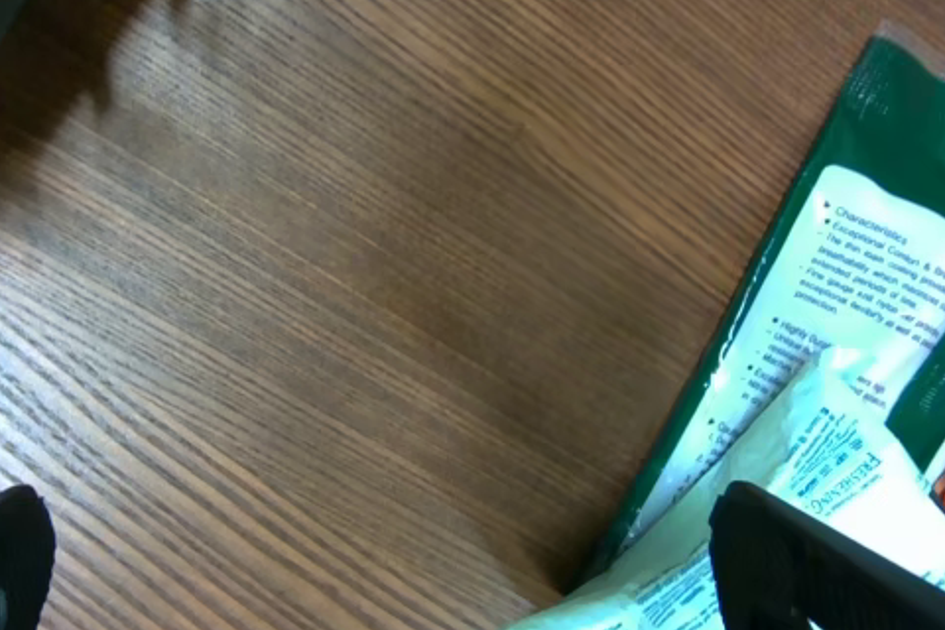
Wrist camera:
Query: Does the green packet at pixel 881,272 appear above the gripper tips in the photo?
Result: Yes.
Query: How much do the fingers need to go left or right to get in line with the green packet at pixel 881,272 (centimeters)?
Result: Approximately 13.8 cm right.
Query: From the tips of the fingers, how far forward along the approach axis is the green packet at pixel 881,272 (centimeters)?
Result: Roughly 9.0 cm ahead of the tips.
